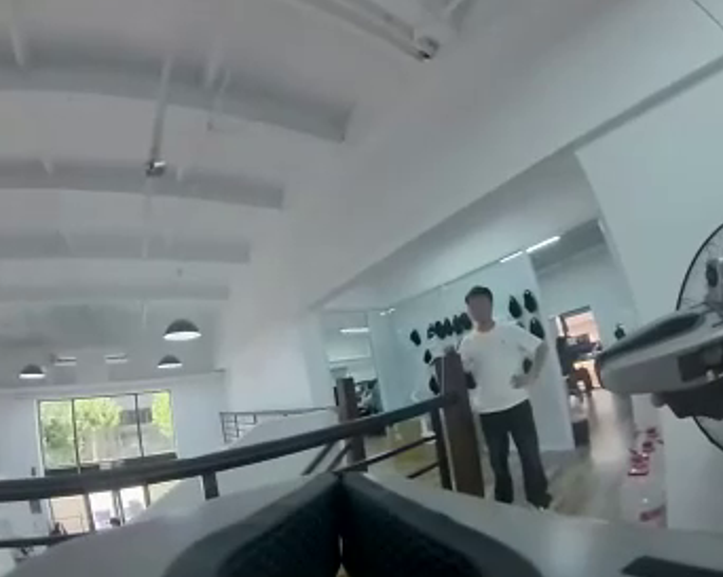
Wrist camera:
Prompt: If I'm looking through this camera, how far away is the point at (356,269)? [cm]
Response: Depth: 294.9 centimeters.

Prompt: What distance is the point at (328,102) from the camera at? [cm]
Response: Approximately 275.7 centimeters.

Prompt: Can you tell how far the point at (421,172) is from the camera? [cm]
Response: 231.6 centimeters or so.

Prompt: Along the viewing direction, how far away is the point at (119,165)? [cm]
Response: Roughly 276.1 centimeters from the viewpoint.

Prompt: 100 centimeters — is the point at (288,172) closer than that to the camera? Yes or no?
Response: No.

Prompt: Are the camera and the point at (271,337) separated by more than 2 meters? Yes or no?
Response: Yes.

